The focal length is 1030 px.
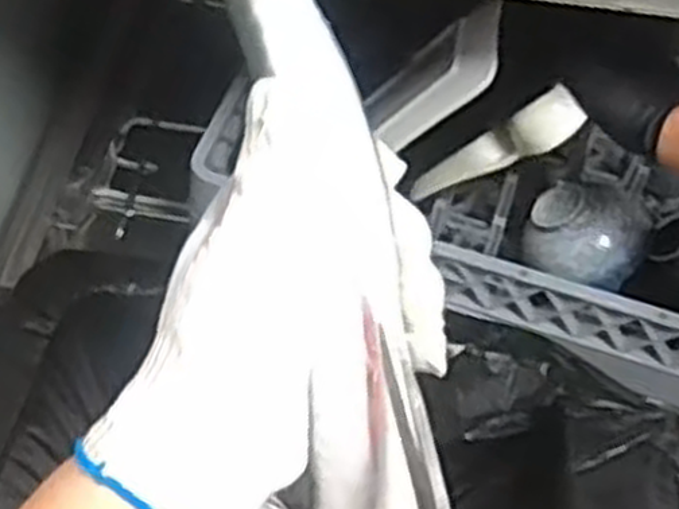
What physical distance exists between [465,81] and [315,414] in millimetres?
454

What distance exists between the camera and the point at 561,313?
0.87 meters

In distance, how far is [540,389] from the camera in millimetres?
845

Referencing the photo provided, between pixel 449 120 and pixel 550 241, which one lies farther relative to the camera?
pixel 550 241

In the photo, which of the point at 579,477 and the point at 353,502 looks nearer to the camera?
the point at 353,502

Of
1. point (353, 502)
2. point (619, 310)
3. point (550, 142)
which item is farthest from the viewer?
point (619, 310)

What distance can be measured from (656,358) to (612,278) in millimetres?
71

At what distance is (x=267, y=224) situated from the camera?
0.34 m

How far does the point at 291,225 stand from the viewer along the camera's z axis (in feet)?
1.12

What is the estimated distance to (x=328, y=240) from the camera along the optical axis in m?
0.34

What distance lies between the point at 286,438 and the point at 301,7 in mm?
155

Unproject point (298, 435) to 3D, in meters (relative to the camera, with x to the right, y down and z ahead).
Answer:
(-0.015, 0.064, 0.369)

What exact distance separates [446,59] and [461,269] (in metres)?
0.18

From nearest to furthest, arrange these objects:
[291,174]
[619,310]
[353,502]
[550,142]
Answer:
[291,174] < [353,502] < [550,142] < [619,310]

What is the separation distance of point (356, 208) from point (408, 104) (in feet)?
1.53

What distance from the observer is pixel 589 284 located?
0.88 meters

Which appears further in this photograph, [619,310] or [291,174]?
[619,310]

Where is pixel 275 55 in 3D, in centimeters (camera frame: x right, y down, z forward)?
(-2.3, -7.0, 36.1)

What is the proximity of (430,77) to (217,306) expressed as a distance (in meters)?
0.49

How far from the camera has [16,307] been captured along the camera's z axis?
843mm

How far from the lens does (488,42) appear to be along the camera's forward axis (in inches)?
30.27

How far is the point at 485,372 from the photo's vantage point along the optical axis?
0.85m

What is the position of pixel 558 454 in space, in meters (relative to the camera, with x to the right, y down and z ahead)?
(0.163, 0.151, 0.819)
